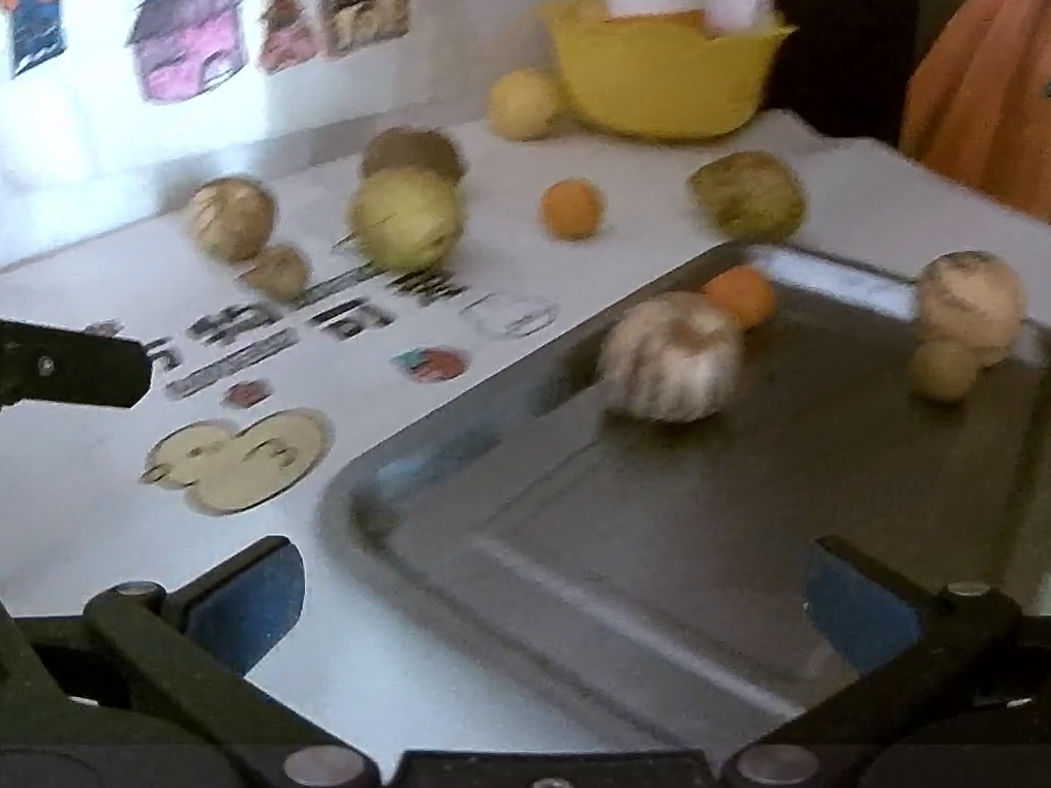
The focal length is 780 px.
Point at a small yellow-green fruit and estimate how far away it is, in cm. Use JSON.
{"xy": [402, 212], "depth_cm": 36.6}
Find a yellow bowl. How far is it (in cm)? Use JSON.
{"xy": [655, 82], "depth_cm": 54.5}
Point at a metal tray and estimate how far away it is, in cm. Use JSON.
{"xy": [621, 566], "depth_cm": 23.1}
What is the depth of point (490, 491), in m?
0.260
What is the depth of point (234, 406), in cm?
29.4
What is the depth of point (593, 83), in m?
0.570
